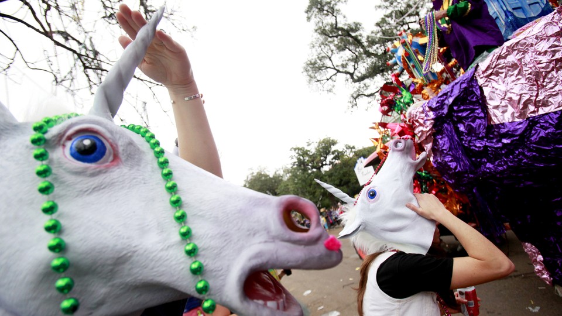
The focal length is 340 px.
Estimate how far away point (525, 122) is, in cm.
141.2
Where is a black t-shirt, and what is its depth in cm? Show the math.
Pixel: (414, 274)
Edge pixels: (376, 277), (452, 272)
Apparent size = √((452 − 376)² + (277 − 272)²) = 76 px
True size ≈ 22.4 cm
Distance = focal length × true size / apparent size = 340 × 22.4 / 76 = 100.2 cm
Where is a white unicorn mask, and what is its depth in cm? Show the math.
Pixel: (387, 206)
Edge pixels: (378, 251), (403, 138)
Apparent size = √((403 − 378)² + (251 − 138)²) = 116 px
True size ≈ 42.5 cm
Distance = focal length × true size / apparent size = 340 × 42.5 / 116 = 124.6 cm
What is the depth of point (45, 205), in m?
0.55
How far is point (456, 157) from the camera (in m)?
1.72
